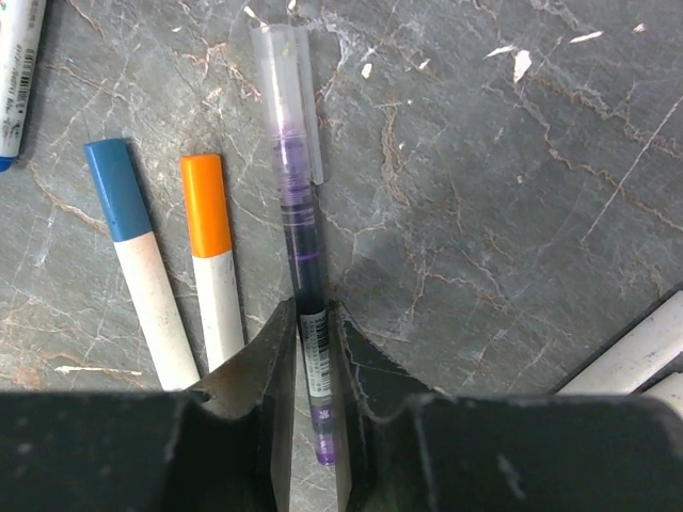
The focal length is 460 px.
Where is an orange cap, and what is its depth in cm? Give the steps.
Position in the image: (202, 165)
Edges: (199, 155), (212, 255)
Size in pixels = √((212 - 199)² + (255 - 155)²) = 101 px
Physical size ≈ 3.0 cm
Distance = focal length · physical size / size in pixels = 460 · 3.0 / 101 = 13.7 cm
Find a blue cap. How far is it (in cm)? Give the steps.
Position in the image: (105, 152)
Edges: (102, 141), (133, 237)
Size in pixels = √((133 - 102)² + (237 - 141)²) = 101 px
Physical size ≈ 3.0 cm
Distance = focal length · physical size / size in pixels = 460 · 3.0 / 101 = 13.7 cm
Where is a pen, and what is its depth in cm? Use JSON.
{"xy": [4, 133], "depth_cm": 13.6}
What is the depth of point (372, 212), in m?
0.142
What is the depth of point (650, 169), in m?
0.130
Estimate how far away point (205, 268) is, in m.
0.143
